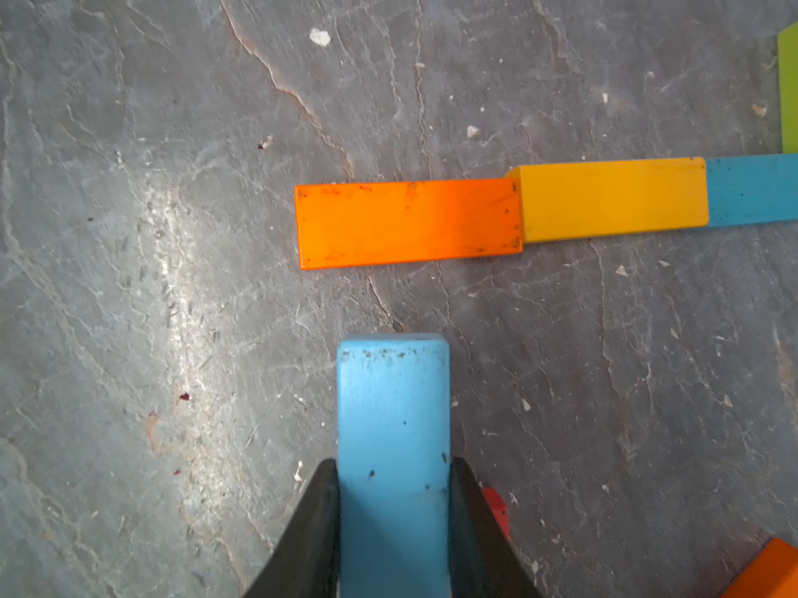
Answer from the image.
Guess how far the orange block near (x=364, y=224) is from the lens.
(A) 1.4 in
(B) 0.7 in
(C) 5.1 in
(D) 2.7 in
C
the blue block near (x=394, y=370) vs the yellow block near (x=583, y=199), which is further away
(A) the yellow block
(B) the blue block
A
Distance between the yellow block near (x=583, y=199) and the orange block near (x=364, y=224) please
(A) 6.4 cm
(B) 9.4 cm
B
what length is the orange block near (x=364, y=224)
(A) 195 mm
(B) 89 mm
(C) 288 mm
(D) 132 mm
B
